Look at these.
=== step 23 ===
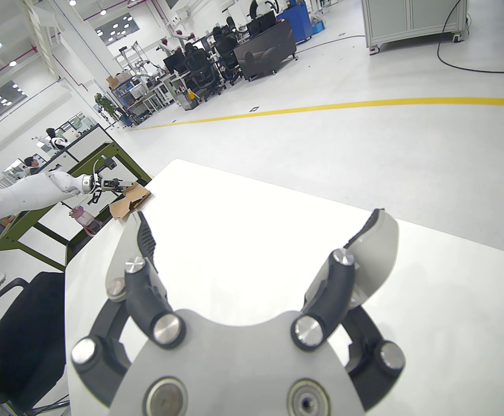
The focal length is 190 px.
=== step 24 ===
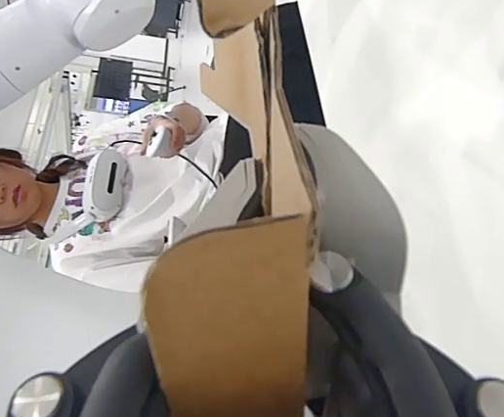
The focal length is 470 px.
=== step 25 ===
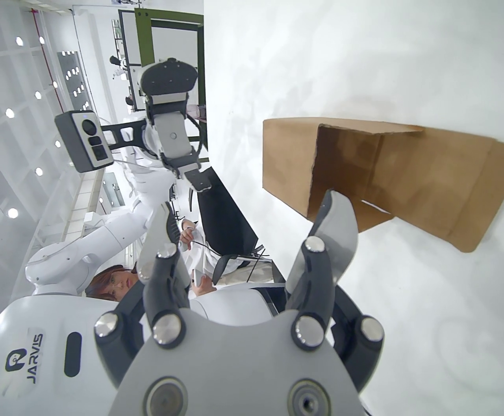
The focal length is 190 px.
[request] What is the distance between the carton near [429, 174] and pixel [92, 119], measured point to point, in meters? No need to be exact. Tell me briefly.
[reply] The direct distance between the carton near [429, 174] and pixel [92, 119] works out to 0.3 metres.
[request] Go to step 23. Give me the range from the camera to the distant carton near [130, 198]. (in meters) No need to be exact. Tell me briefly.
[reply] The distant carton near [130, 198] lies at roughly 0.7 metres from the camera.
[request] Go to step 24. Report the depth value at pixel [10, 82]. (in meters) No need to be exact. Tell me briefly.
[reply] The range from the camera to pixel [10, 82] is 0.5 metres.
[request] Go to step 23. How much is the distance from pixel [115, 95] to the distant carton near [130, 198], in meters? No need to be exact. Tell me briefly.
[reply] distance from pixel [115, 95] to the distant carton near [130, 198] is roughly 6.5 metres
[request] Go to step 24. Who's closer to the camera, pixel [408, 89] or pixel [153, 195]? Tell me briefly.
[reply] In the comparison between pixel [408, 89] and pixel [153, 195], the closer to the camera is pixel [408, 89].
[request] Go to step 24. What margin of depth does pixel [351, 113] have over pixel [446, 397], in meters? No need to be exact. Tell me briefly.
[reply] The front-to-back separation from pixel [446, 397] back to pixel [351, 113] is 0.4 metres.
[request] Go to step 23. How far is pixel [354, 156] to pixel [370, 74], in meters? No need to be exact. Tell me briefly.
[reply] As the crow flies, pixel [354, 156] to pixel [370, 74] is 1.4 metres.
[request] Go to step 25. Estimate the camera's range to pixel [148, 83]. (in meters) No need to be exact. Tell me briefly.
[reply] The distance between the lens and pixel [148, 83] is 0.2 metres.
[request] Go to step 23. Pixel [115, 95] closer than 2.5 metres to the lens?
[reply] No.
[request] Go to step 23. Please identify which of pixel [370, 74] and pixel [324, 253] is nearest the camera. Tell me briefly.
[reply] The nearer to the camera, of pixel [370, 74] and pixel [324, 253], is pixel [324, 253].
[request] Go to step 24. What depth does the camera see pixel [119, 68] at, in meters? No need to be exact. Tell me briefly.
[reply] Looking through the camera, pixel [119, 68] is about 4.8 metres away.
